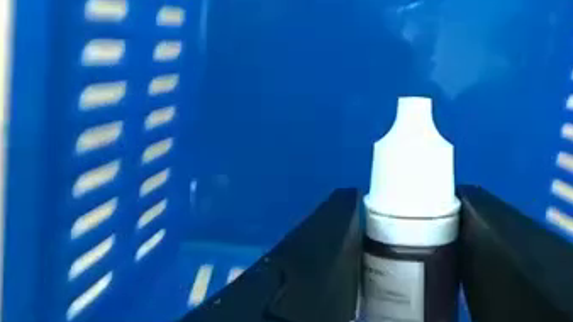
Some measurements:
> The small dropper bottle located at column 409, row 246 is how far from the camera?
9.3 cm
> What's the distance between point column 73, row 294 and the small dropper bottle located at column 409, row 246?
5.7 cm
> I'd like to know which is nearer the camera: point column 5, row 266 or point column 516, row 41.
Point column 5, row 266
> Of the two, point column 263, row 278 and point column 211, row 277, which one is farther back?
Point column 211, row 277
